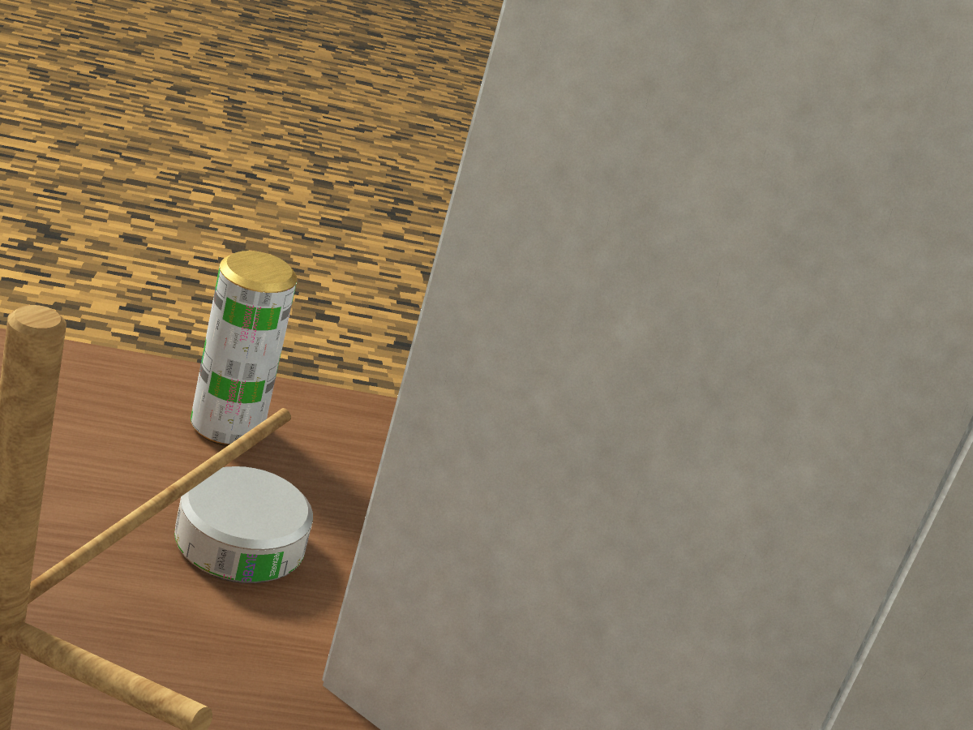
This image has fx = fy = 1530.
nearest to cam (the can near (244, 526)|pixel (662, 576)) - Pixel (662, 576).
closer to viewer pixel (206, 501) vs pixel (166, 294) - Pixel (206, 501).
pixel (245, 314) camera distance - 1032 mm.
Euclidean distance pixel (274, 286) to pixel (206, 501) - 155 mm.
distant one of pixel (297, 319), pixel (629, 677) - Pixel (297, 319).
